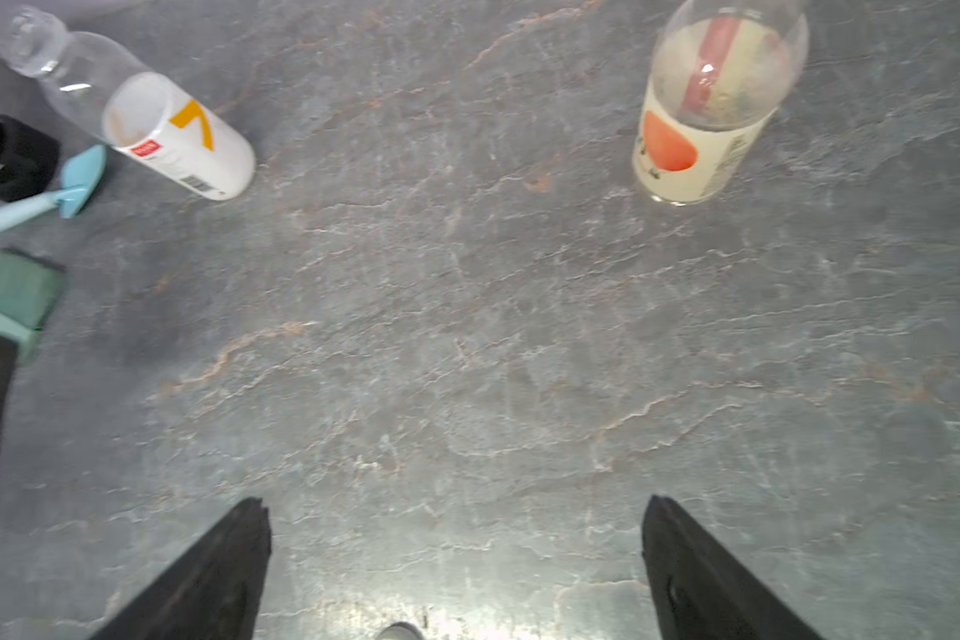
Input: How far off are the gripper fingertips from the orange-label bottle at (703, 114)? No need to be exact. Use a full sentence.
Output: The straight-line distance between the gripper tips and the orange-label bottle at (703, 114) is 209 mm.
